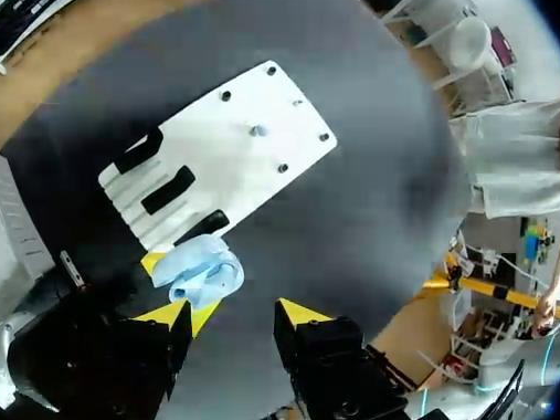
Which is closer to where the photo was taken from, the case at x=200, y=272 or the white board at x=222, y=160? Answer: The case.
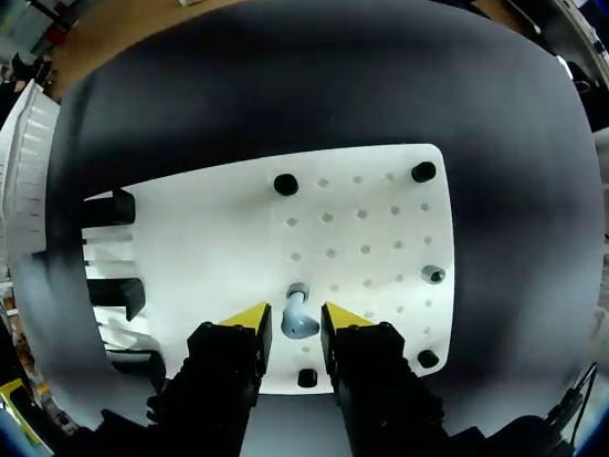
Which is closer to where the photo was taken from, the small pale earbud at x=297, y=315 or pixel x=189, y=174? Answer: The small pale earbud at x=297, y=315.
